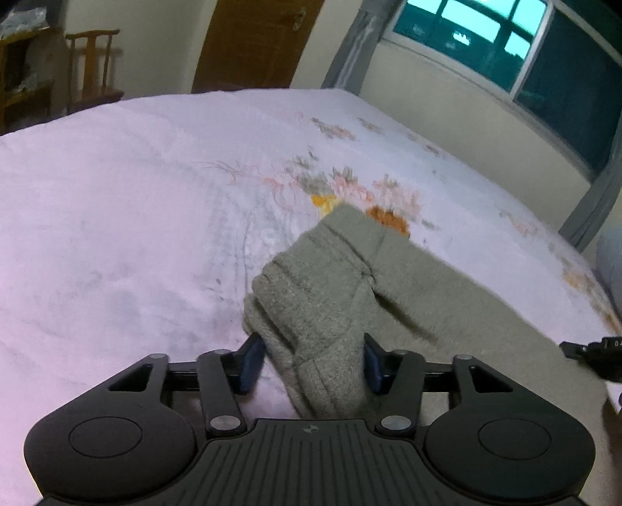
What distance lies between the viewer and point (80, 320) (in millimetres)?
114

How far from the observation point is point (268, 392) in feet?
0.415

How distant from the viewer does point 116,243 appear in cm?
15.9

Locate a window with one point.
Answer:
[505, 51]

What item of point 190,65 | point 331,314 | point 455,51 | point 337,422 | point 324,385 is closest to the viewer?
point 337,422

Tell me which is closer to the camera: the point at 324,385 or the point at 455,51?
the point at 324,385

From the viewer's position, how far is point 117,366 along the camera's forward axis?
0.108m

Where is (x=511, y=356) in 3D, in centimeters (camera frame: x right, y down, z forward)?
(15.1, 6.6, 17.4)

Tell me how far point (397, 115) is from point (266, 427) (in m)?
1.709

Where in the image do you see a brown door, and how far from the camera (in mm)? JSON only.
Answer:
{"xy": [257, 43], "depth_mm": 1451}

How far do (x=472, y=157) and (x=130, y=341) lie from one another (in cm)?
172.7

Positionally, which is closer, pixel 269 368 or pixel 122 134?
pixel 269 368

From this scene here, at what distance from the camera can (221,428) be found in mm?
62

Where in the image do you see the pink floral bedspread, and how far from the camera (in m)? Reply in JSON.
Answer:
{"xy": [136, 218], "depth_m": 0.181}

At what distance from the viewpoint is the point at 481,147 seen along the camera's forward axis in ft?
4.334

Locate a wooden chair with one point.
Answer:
(93, 70)

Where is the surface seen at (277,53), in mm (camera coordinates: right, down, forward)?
(-216, -1361, 1454)

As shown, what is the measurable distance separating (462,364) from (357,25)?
66.09 inches

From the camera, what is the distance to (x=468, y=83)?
1192 mm

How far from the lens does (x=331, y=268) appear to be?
0.535ft

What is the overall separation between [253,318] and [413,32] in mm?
1855
